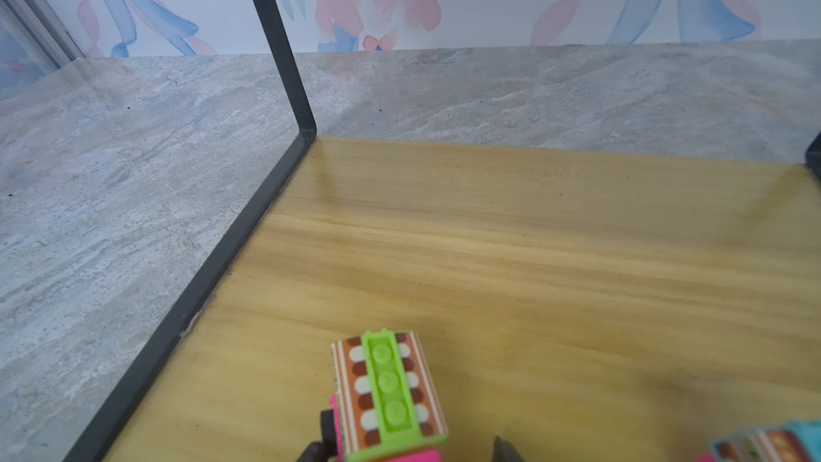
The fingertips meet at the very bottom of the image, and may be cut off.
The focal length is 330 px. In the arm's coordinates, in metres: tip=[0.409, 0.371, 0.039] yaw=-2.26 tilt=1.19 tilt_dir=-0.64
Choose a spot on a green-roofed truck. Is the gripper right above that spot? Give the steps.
Green-roofed truck: pixel (391, 437)
Going straight down, the gripper lands at: (405, 460)
Error right in the image ≈ 0.000 m
Error up in the image ≈ -0.001 m
Image right, in the arm's axes = (cos(yaw), sin(yaw)) = (cos(-2.26), sin(-2.26)) = (-0.636, -0.772)
Image up, in the arm's axes = (-sin(yaw), cos(yaw)) = (0.772, -0.636)
Move = error right × image right + error up × image up = 0.000 × (-0.636, -0.772) + (-0.001) × (0.772, -0.636) = (-0.001, 0.001) m
New position = tip + move = (0.409, 0.371) + (-0.001, 0.001) = (0.408, 0.372) m
Distance to move = √((-0.001)² + 0.001²) = 0.001 m
Lined up (within 0.02 m)? 0.001 < 0.02, so yes
